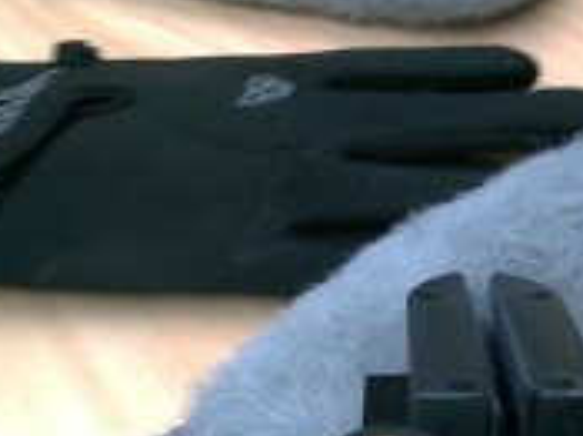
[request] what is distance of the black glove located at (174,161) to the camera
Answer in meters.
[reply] 0.206
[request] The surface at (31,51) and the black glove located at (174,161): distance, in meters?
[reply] 0.113
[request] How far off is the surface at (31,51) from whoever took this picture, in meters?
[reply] 0.289
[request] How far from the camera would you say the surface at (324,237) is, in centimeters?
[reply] 18.5
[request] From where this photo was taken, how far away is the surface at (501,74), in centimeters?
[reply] 20.7
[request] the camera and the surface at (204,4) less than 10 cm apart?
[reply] no
